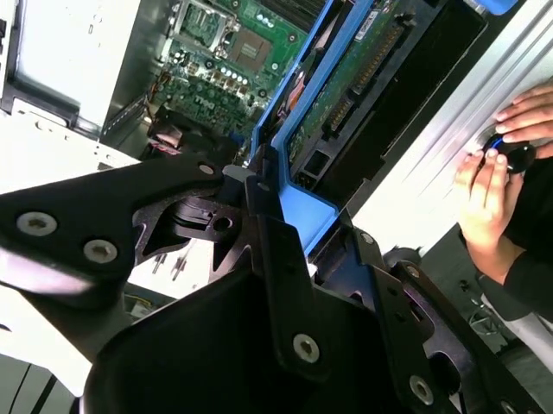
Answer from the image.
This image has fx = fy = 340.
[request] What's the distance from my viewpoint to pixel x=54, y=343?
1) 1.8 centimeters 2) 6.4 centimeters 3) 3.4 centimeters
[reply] 2) 6.4 centimeters
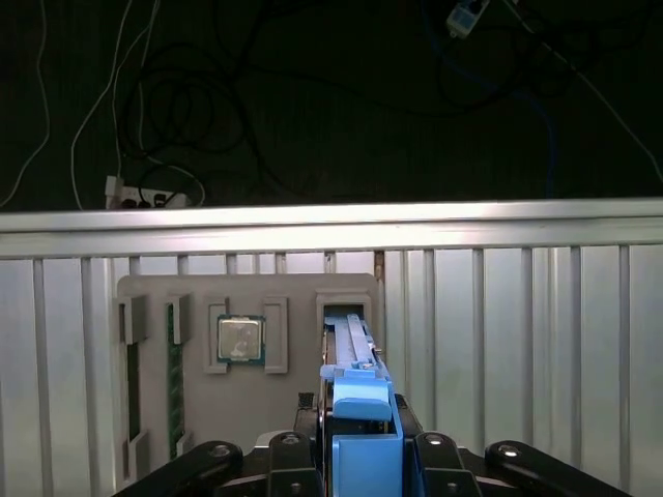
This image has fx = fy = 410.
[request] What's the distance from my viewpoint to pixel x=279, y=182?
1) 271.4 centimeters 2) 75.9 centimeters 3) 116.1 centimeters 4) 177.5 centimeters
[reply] 3) 116.1 centimeters
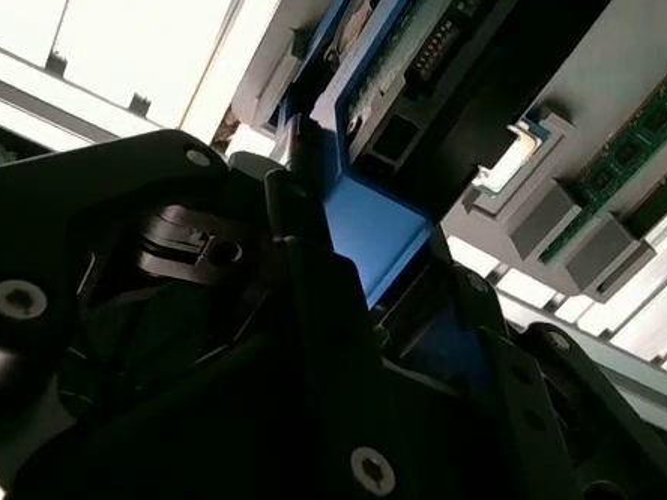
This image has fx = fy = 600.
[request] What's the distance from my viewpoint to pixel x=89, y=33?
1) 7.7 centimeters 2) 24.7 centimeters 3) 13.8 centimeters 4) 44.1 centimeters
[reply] 2) 24.7 centimeters
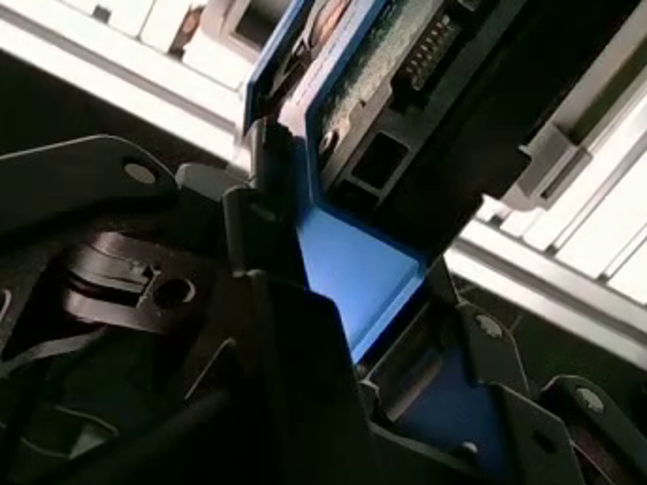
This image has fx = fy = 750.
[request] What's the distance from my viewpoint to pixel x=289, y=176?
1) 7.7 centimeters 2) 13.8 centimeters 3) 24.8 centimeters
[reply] 2) 13.8 centimeters
